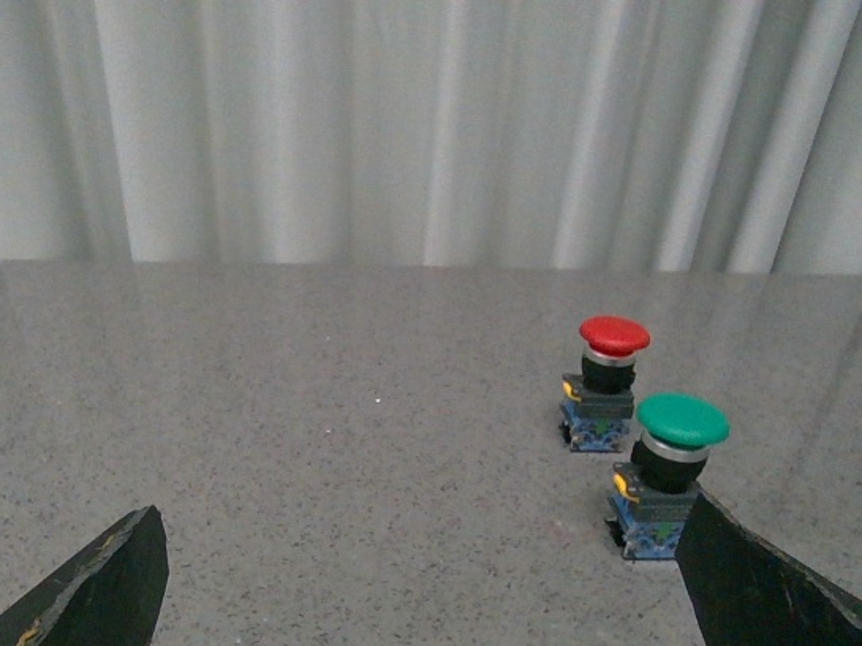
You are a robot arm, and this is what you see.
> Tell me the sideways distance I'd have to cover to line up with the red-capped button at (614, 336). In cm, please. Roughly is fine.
Right: 14cm
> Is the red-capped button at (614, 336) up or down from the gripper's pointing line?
Down
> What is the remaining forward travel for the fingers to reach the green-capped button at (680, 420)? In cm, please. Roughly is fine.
15cm
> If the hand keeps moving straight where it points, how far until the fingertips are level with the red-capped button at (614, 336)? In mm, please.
240mm
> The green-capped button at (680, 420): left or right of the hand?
Right
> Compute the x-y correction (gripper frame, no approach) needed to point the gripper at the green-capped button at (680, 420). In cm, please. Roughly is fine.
Right: 13cm, then down: 8cm
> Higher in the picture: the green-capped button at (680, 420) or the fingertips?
The green-capped button at (680, 420)
